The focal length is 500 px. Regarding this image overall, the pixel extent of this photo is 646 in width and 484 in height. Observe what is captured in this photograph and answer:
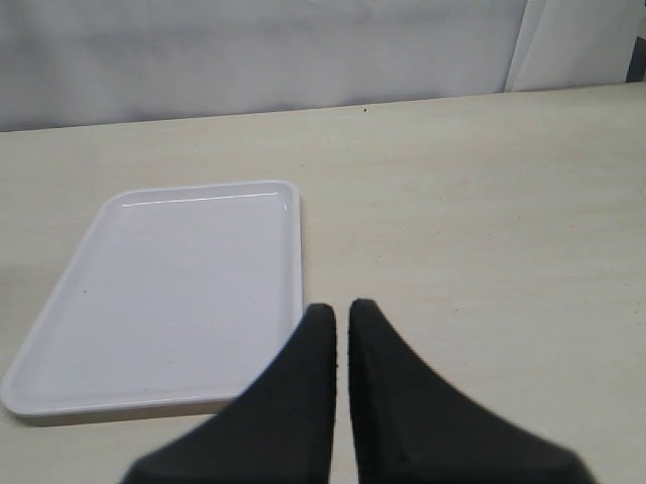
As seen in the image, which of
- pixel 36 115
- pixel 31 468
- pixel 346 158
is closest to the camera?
pixel 31 468

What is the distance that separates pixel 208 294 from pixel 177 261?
0.190 feet

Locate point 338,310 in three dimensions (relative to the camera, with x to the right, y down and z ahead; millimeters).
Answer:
(13, 68, 385)

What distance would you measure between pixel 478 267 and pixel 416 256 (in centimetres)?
5.2

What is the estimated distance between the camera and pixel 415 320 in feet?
1.227

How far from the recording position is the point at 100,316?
1.292 ft

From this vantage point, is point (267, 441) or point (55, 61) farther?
point (55, 61)

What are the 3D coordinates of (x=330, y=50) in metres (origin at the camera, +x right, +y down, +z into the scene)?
(0.012, -0.234, 0.683)

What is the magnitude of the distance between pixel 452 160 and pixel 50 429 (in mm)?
461

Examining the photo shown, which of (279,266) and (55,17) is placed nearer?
(279,266)

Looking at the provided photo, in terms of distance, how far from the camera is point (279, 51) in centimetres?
67.9

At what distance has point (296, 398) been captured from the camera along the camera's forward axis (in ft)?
0.239

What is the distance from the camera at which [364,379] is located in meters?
0.085

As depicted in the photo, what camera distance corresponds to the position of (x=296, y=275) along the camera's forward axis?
408 mm

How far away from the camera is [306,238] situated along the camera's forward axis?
0.465m

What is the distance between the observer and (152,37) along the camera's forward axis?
65.7 cm

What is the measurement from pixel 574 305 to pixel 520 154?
24.9cm

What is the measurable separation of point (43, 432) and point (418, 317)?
26.1 centimetres

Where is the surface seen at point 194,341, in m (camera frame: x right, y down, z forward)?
(-0.094, 0.088, 0.367)

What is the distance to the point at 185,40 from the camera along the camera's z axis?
662 millimetres

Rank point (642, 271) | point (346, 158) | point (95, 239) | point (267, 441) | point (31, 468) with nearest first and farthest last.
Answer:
point (267, 441), point (31, 468), point (642, 271), point (95, 239), point (346, 158)

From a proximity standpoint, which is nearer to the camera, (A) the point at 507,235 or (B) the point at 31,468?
(B) the point at 31,468

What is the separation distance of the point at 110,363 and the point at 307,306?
0.147 metres
